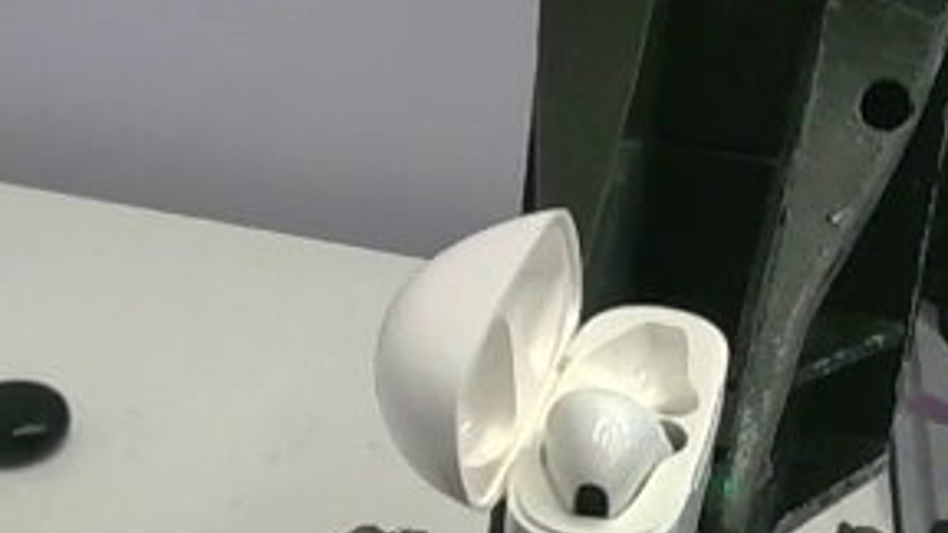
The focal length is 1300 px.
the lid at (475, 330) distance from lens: 5.5 inches
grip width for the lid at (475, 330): 0.8 inches
